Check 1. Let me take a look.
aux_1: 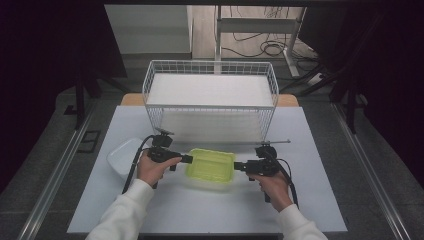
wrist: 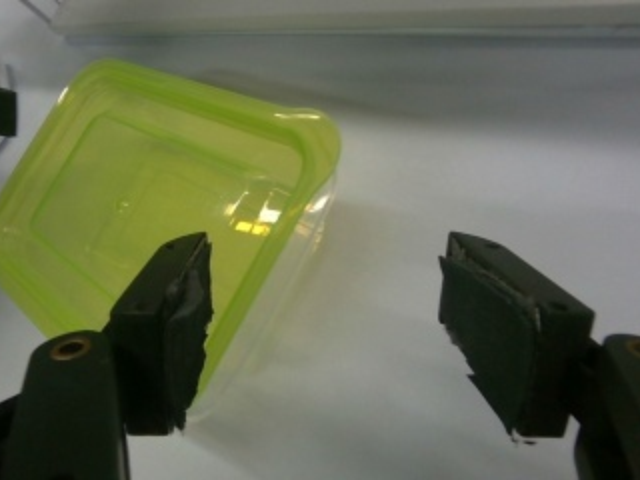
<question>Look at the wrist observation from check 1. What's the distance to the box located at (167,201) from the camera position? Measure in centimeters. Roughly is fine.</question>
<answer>20</answer>
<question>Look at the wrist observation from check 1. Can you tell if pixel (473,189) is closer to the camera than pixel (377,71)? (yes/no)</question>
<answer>yes</answer>
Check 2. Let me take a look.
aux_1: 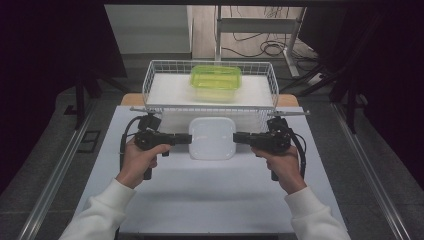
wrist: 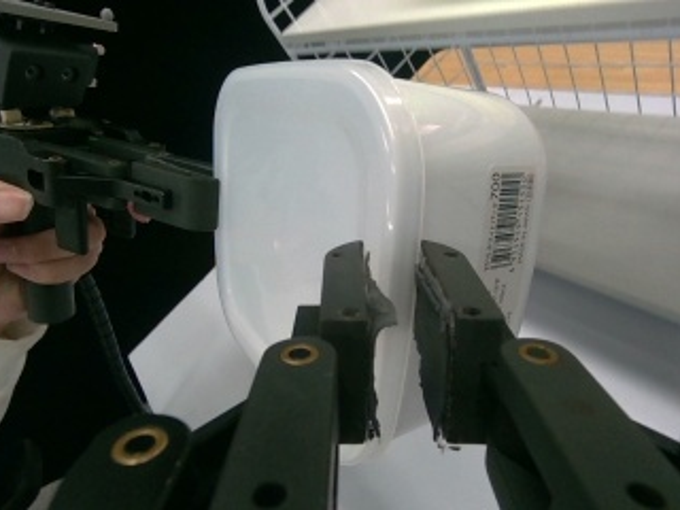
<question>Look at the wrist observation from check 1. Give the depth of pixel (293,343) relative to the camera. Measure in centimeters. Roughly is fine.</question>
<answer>17</answer>
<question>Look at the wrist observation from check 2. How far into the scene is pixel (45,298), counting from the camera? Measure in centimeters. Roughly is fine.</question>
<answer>26</answer>
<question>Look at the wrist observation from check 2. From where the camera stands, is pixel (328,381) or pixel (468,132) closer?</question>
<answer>pixel (328,381)</answer>
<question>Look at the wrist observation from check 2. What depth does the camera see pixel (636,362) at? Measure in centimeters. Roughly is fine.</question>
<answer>26</answer>
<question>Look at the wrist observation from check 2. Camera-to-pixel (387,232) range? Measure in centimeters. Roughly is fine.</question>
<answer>10</answer>
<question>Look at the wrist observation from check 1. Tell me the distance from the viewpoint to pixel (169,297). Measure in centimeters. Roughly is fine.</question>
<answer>7</answer>
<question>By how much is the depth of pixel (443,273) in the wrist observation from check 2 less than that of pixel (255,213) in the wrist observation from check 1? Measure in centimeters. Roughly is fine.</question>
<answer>10</answer>
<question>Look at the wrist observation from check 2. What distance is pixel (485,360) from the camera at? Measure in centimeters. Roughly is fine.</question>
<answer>7</answer>
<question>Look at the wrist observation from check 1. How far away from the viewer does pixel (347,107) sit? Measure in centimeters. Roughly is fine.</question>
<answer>20</answer>
